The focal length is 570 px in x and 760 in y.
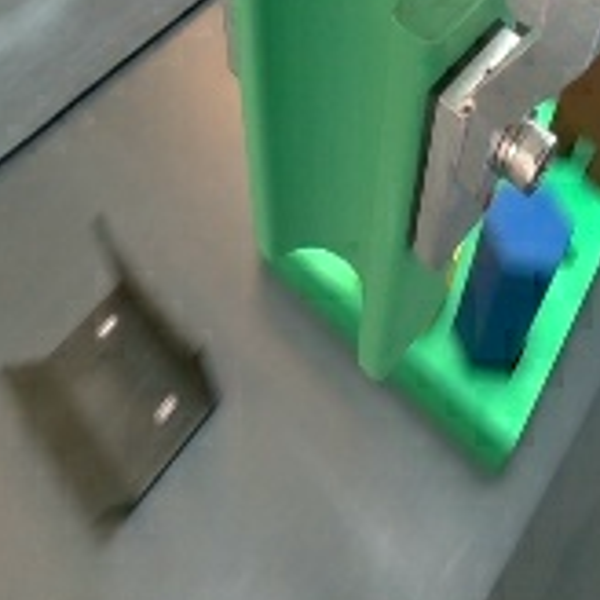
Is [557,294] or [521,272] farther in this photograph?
[557,294]

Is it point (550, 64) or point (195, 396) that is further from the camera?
point (195, 396)

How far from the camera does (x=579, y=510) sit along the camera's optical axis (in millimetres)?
378

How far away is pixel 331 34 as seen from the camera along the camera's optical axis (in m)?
0.136

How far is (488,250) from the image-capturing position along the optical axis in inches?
12.91

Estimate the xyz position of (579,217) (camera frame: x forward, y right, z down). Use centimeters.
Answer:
(44.0, 22.1, -4.9)

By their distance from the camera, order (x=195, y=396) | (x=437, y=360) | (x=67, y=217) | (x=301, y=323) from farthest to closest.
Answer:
(x=67, y=217)
(x=301, y=323)
(x=195, y=396)
(x=437, y=360)

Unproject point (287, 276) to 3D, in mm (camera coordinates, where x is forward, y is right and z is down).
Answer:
(480, -10, -16)

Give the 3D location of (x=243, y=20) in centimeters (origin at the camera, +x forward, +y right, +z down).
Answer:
(13.6, -1.4, -5.1)

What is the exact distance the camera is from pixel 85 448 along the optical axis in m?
0.420

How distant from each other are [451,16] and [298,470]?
353mm

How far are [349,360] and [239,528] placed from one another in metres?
0.126

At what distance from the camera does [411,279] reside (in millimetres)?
151

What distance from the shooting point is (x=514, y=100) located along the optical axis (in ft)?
0.328

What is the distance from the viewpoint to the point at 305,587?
396mm

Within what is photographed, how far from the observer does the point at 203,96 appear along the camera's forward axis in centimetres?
57.2

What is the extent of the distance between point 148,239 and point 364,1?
1.345ft

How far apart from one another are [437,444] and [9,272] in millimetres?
374

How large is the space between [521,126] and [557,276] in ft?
1.153

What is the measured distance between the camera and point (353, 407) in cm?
44.2

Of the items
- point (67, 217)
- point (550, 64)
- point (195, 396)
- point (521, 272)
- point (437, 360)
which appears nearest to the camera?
point (550, 64)

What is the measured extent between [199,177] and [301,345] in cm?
16.3

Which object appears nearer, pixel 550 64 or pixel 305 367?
pixel 550 64
